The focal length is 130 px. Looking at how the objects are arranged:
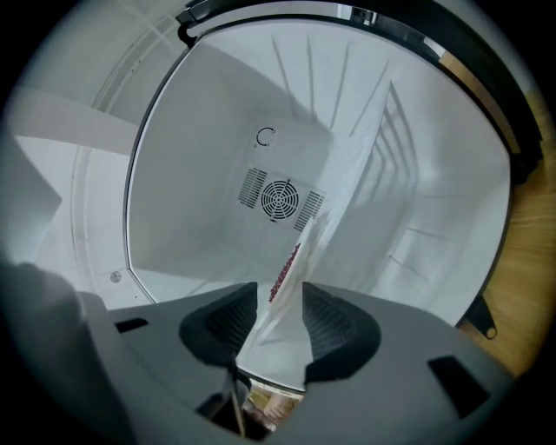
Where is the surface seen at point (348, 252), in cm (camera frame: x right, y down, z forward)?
(15.1, 6.6, 25.8)

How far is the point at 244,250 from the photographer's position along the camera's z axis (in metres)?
0.308

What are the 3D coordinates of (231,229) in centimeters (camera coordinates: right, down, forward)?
(-11.5, 1.8, 31.2)

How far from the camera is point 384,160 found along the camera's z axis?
0.690 feet

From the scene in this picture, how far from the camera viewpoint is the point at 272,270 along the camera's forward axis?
0.973ft

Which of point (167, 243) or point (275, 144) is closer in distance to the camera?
point (167, 243)

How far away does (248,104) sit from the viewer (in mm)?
208

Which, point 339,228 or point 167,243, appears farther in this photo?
point 339,228

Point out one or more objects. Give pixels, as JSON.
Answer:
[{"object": "plate", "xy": [292, 275]}]

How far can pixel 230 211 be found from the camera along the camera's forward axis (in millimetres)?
309

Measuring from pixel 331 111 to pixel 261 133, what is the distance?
0.521ft

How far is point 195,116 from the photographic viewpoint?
0.143 metres

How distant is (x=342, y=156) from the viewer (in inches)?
9.14

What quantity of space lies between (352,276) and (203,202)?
35.9 centimetres

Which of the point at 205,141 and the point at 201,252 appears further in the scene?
the point at 201,252

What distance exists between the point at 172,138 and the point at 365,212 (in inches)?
13.96

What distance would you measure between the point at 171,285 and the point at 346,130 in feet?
1.299

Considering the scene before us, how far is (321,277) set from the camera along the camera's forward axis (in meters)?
0.280
